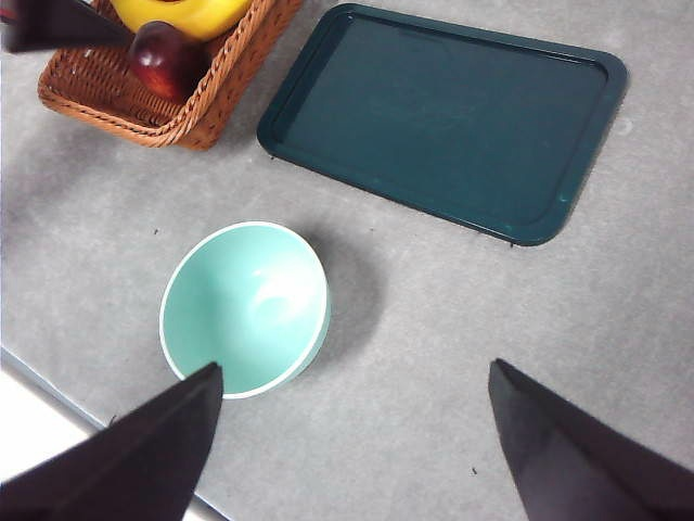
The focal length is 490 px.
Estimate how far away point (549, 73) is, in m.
0.376
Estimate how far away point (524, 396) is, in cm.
10.0
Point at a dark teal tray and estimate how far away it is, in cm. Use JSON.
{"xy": [445, 114], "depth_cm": 38.9}
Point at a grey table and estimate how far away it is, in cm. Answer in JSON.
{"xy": [434, 327], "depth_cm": 33.8}
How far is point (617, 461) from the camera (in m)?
0.076
